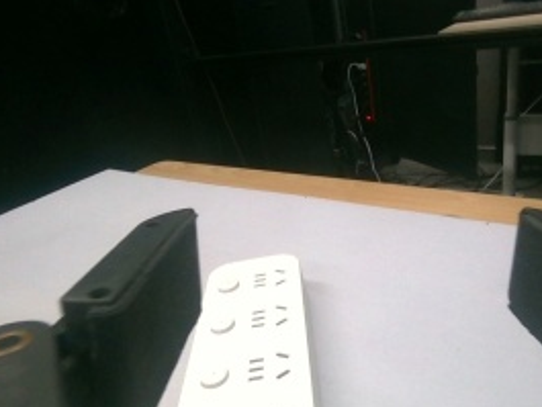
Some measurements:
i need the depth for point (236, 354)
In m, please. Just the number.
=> 0.252
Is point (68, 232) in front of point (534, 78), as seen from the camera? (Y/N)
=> Y
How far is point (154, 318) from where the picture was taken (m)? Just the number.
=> 0.075
